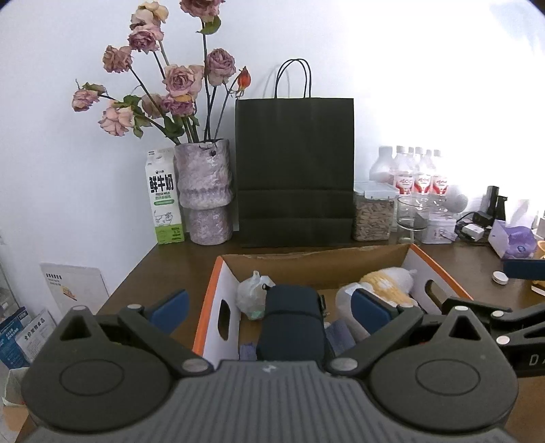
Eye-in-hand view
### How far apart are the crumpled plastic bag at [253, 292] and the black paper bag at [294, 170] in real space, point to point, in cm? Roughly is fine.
About 29 centimetres.

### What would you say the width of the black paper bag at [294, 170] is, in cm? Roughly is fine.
About 25 centimetres.

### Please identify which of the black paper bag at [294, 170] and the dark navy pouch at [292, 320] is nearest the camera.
The dark navy pouch.

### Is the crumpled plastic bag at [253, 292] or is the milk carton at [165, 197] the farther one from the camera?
The milk carton.

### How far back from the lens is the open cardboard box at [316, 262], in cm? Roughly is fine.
About 40 centimetres.

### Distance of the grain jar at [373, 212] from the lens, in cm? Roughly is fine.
About 55 centimetres.

